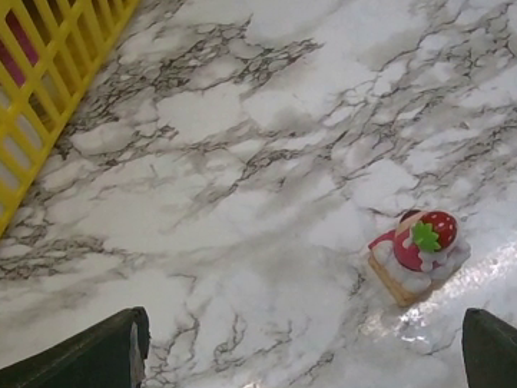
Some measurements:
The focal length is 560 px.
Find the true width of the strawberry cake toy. Around 4.4 cm.
